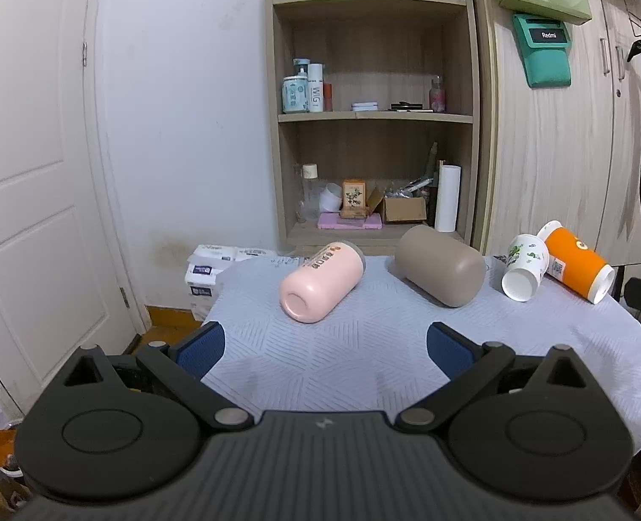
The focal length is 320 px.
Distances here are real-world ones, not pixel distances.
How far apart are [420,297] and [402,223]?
0.518m

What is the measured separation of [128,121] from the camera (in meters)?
1.051

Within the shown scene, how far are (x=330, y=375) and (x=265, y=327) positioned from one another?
10.6 cm

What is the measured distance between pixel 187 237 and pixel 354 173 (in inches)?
29.27

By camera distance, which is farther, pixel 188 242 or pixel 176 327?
pixel 176 327

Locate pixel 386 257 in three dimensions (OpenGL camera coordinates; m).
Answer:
(0.105, 0.004, -0.497)

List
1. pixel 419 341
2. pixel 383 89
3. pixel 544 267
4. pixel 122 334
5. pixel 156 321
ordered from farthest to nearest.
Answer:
pixel 156 321 > pixel 122 334 > pixel 383 89 > pixel 544 267 > pixel 419 341

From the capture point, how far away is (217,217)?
1208 millimetres

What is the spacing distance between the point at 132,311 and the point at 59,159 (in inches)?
31.97

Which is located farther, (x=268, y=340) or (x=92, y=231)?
(x=92, y=231)

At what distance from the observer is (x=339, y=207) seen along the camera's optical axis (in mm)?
963

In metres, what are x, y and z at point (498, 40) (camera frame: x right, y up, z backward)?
(0.392, 0.481, -0.487)

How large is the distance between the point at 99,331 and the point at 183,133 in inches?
36.45

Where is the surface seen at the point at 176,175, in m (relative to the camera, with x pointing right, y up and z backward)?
(-0.574, 0.337, -1.143)

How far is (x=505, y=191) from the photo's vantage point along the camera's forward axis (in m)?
0.635

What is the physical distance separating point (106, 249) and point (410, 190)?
4.132 ft

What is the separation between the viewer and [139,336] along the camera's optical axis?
140.8 centimetres

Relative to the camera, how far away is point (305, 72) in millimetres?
704

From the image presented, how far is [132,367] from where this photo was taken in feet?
0.264

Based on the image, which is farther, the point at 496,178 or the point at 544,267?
the point at 496,178

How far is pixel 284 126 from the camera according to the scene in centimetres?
74.4

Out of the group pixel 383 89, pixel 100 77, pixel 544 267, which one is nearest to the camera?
pixel 544 267

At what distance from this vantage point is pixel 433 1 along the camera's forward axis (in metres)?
0.518
